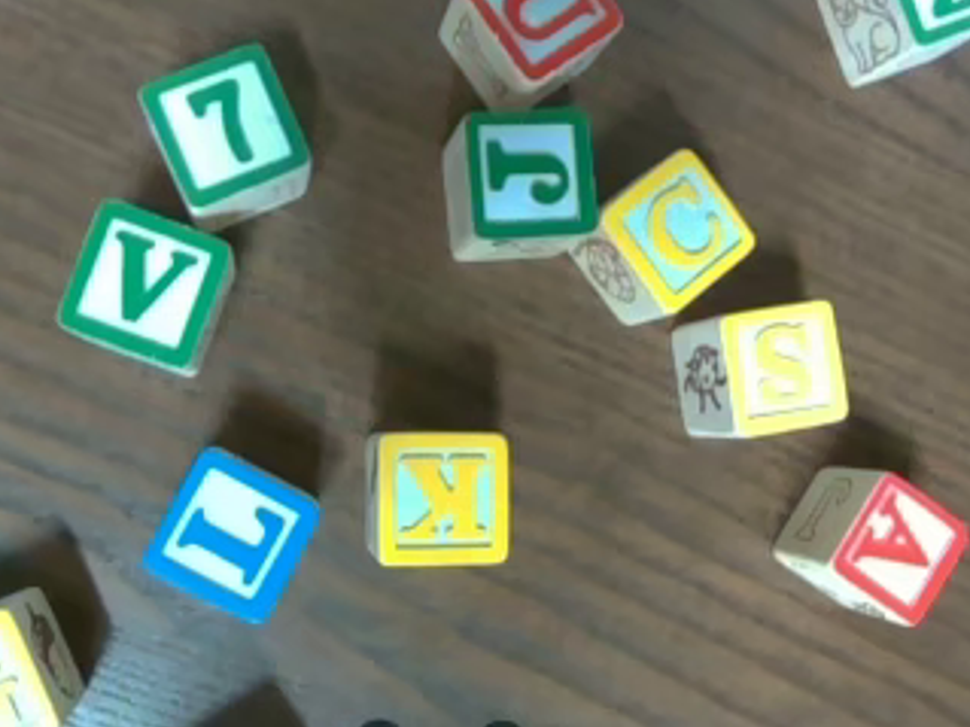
if the fingers only open to 10 mm, is the green-framed cube near 141,305 too wide for them? Yes or no?
Yes.
which direction does the green-framed cube near 141,305 have to move sideways to be centered in the pic?
Right.
